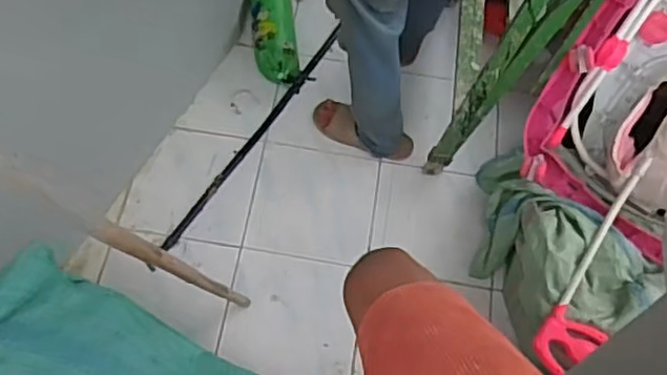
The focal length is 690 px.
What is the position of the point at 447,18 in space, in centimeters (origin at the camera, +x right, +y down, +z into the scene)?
(32.1, -47.4, 192.9)

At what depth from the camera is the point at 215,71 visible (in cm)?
186.0

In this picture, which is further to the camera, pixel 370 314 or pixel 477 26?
pixel 477 26

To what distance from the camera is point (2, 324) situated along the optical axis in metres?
1.014

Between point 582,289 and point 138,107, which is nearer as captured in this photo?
point 582,289

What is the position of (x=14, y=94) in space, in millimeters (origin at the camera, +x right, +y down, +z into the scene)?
(-570, -167, 1234)

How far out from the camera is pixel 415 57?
1994mm

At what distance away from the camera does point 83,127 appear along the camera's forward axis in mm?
1462

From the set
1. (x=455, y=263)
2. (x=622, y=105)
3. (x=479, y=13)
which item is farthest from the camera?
(x=479, y=13)

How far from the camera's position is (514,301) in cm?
153.8

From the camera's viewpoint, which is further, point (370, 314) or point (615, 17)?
point (615, 17)

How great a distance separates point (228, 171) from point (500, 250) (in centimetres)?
68.4

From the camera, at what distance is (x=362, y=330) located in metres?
0.657

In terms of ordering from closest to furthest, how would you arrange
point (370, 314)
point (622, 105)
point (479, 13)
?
point (370, 314) → point (622, 105) → point (479, 13)

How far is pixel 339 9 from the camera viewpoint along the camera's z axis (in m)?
1.450

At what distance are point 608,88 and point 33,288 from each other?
3.884 feet

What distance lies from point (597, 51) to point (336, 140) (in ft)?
2.106

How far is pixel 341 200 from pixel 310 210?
0.269 ft

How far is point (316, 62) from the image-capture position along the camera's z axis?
6.320 feet

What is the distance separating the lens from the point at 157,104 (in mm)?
1684

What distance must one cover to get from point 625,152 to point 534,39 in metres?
0.303

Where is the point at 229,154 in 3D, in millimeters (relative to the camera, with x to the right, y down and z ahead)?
(-263, -83, 1751)

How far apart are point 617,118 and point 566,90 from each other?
140mm
